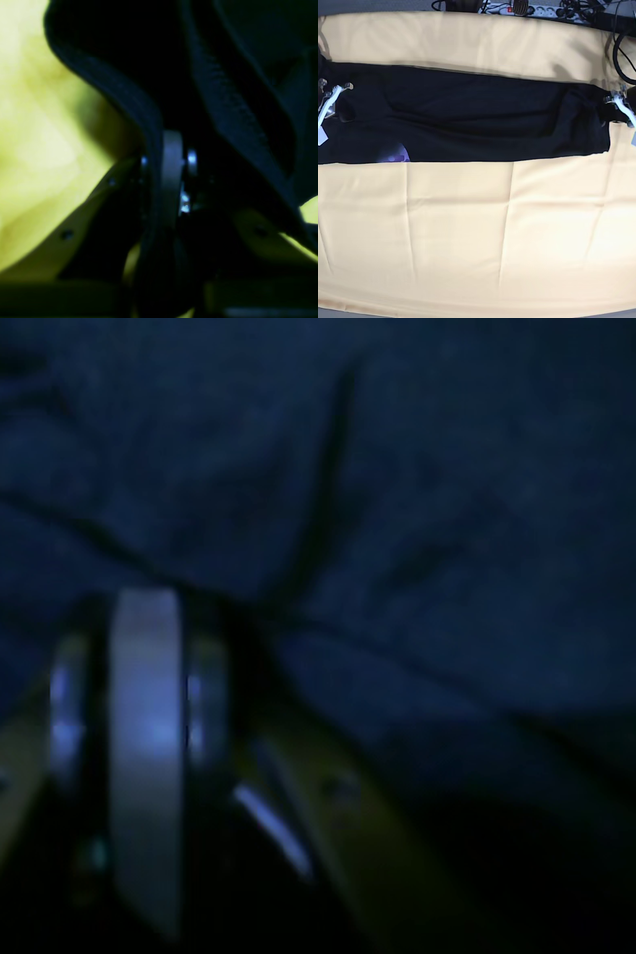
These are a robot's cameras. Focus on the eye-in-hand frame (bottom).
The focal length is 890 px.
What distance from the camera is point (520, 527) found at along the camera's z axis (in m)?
0.12

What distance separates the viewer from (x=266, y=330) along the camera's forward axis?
0.12 metres

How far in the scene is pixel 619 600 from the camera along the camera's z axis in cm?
12.1

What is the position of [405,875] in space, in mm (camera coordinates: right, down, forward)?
(7, 20, 74)

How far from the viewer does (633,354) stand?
12.2cm

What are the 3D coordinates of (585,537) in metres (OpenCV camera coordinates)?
(0.033, -0.012, 0.122)

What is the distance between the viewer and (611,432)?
122mm

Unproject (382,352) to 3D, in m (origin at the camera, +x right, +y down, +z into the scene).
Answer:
(0.007, -0.037, 0.121)

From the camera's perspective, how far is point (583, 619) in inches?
4.73

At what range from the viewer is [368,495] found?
0.12 metres

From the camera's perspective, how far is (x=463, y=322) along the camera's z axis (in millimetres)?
121

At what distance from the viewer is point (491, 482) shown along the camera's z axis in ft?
0.40
